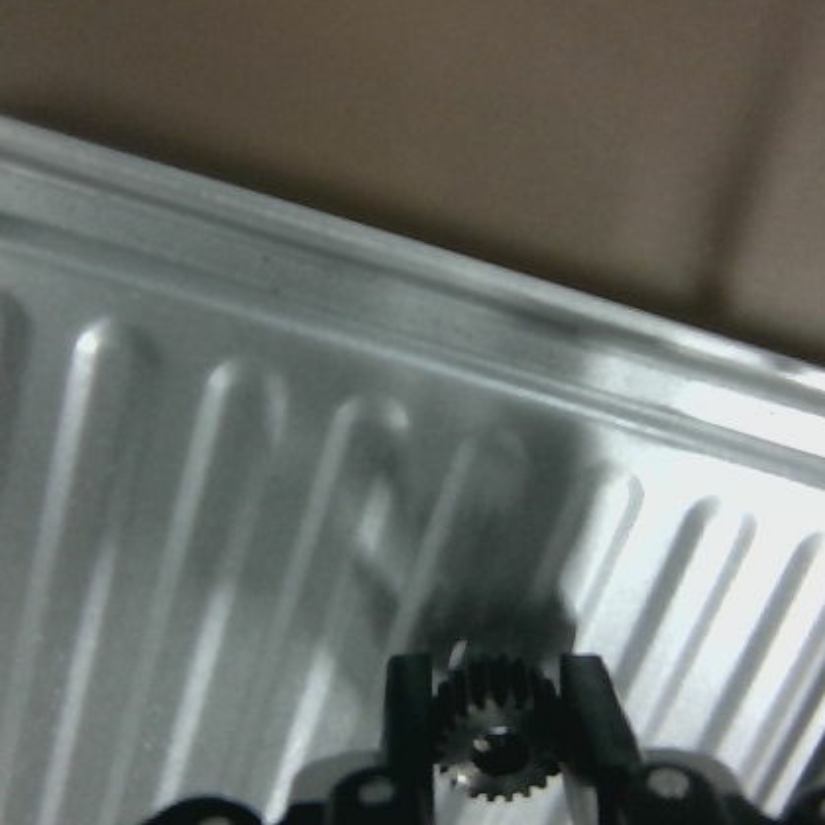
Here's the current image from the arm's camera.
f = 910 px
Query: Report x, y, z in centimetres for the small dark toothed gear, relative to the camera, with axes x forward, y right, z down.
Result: (13.5, 1.0, 4.8)
